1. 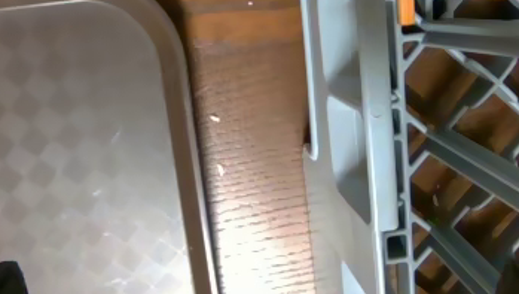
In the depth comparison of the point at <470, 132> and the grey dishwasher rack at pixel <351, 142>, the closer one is the grey dishwasher rack at pixel <351, 142>.
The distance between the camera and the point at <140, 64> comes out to 23 cm.
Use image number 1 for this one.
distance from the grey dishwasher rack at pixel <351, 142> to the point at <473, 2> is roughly 11 cm
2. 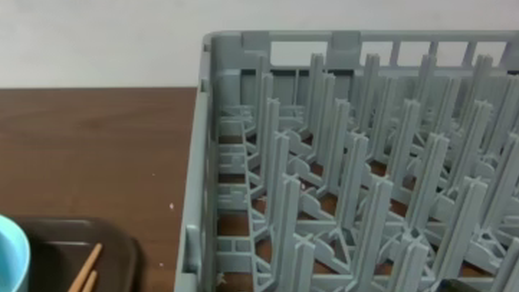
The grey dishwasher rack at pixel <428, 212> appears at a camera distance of 36 cm.
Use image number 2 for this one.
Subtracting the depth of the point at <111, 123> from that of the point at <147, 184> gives -10 cm.
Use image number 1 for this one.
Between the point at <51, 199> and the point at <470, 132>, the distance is 22 cm.
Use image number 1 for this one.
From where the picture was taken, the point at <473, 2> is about 23 cm away.
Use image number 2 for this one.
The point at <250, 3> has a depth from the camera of 56 cm.
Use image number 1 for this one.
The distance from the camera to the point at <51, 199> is 25 cm.
